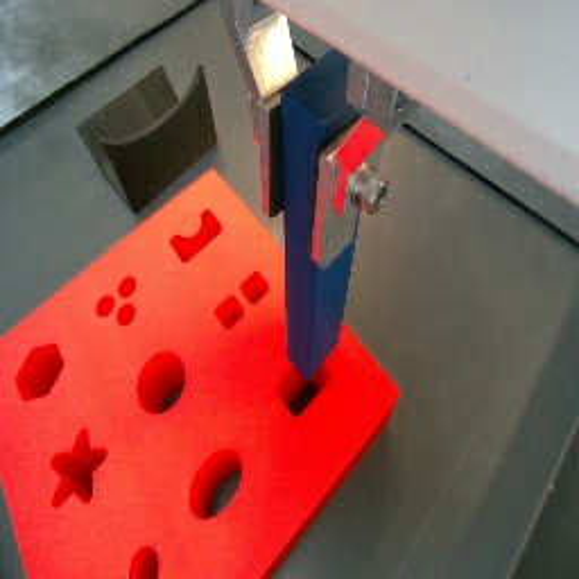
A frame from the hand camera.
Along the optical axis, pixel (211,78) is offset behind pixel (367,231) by 12.8 centimetres.
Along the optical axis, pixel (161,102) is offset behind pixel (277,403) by 20.5 centimetres.
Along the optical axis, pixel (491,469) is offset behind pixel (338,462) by 3.7 centimetres.
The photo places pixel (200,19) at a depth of 55.5 centimetres.
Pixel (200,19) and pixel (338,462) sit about 54.8 centimetres from each other.
